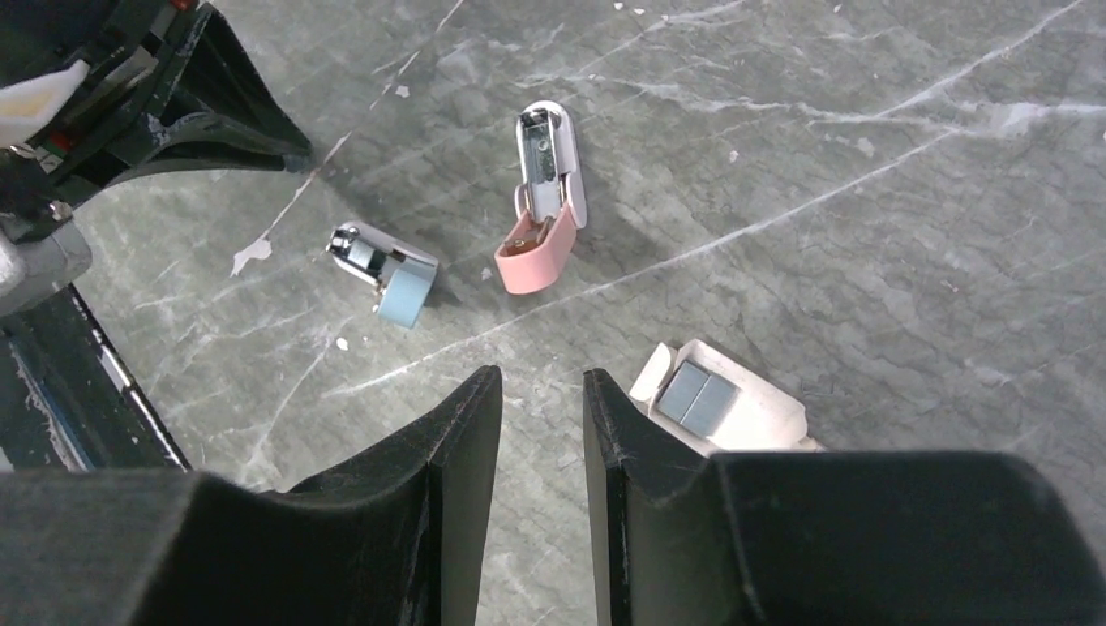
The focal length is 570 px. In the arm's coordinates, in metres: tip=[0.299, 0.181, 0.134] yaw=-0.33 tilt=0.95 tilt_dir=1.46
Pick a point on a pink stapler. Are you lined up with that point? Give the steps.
Pink stapler: at (551, 208)
Spot straight below the gripper: (631, 361)
Offset right in the picture: about -0.033 m
Offset up in the picture: about 0.070 m
Picture right, in the arm's axes = (cos(yaw), sin(yaw)) = (cos(-0.33), sin(-0.33)) = (0.946, -0.324)
Picture up, in the arm's axes = (-sin(yaw), cos(yaw)) = (0.324, 0.946)
Move = offset right * picture right + offset up * picture up = -0.033 * (0.946, -0.324) + 0.070 * (0.324, 0.946) = (-0.009, 0.077) m
Goal = tip + move = (0.299, 0.181) + (-0.009, 0.077) = (0.290, 0.258) m
Length of the move = sqrt((-0.009)^2 + 0.077^2) = 0.078 m
Lined up (within 0.02 m)? 0.078 >= 0.02, so no
